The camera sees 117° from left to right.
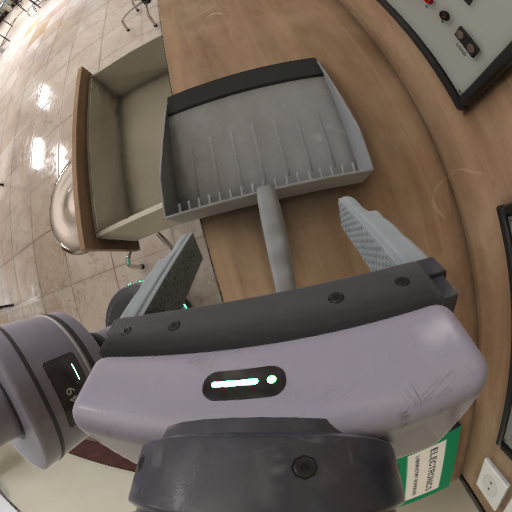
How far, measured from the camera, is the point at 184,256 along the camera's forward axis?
164mm

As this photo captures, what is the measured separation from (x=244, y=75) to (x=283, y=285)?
310mm

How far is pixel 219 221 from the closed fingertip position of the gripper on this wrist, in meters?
0.146

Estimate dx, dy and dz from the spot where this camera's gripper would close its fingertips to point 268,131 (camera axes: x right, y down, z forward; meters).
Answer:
(0.008, -0.144, 0.117)

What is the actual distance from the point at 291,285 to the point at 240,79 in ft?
0.996

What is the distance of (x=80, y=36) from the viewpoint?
52.36 inches

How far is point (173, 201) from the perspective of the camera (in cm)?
30.5

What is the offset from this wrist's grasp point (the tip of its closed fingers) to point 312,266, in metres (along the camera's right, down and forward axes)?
(0.061, 0.033, 0.115)

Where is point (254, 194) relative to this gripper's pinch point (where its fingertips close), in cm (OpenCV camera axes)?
(-1.0, -4.6, 7.7)

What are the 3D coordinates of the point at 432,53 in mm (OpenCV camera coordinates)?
(208, -239, 172)

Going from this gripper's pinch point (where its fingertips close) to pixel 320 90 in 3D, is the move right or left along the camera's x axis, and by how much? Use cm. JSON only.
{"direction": "right", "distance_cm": 8.2}

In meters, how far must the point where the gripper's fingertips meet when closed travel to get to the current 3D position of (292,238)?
0.124

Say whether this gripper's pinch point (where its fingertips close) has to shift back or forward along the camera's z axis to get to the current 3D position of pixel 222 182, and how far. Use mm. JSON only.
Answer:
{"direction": "forward", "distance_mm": 128}

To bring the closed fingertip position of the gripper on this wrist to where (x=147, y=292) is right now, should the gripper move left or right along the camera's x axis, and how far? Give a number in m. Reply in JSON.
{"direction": "left", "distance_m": 0.065}

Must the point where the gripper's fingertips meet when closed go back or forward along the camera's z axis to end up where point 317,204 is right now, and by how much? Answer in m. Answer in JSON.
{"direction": "forward", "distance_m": 0.113}

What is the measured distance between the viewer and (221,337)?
66 millimetres

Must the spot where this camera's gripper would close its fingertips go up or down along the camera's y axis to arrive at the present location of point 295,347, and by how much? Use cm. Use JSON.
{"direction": "down", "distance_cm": 4.1}

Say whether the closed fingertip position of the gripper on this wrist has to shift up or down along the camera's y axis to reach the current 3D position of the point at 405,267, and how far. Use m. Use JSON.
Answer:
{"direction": "down", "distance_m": 0.023}

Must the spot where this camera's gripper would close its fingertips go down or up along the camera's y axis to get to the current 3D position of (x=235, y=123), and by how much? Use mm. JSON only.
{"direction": "up", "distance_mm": 161}

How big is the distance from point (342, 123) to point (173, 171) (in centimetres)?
23.8
